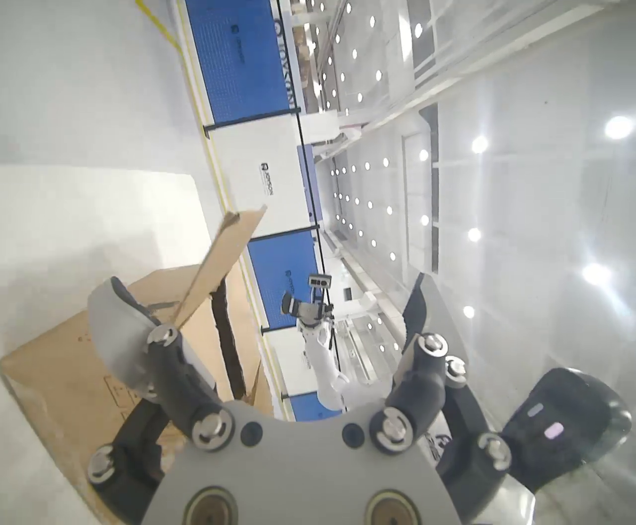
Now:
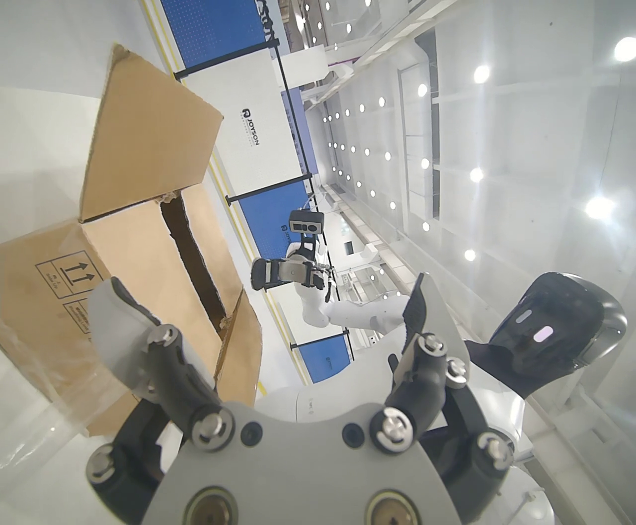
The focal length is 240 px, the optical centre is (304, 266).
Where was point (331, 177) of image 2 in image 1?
[334, 224]
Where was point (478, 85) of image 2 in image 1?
[476, 154]
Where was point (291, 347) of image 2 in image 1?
[282, 397]
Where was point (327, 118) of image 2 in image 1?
[334, 172]
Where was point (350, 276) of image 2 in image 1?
[346, 322]
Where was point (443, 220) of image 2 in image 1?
[442, 275]
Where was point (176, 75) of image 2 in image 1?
[205, 128]
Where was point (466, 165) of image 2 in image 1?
[464, 225]
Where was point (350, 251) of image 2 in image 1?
[348, 298]
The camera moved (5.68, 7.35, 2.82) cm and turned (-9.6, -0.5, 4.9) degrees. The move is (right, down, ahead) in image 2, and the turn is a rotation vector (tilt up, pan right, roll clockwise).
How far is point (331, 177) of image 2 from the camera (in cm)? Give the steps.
Match in image 1: (334, 224)
Lens distortion: small
With the camera's turn undone = (334, 224) rotated by (9.6, 0.5, -4.9) degrees = (332, 178)
Disparity in x = 332 - 331 = 1 px, too small to triangulate
Estimated depth ≈ 879.0 cm
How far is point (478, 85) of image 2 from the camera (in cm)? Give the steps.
Match in image 1: (476, 154)
Lens distortion: too large to triangulate
Estimated depth ≈ 433.7 cm
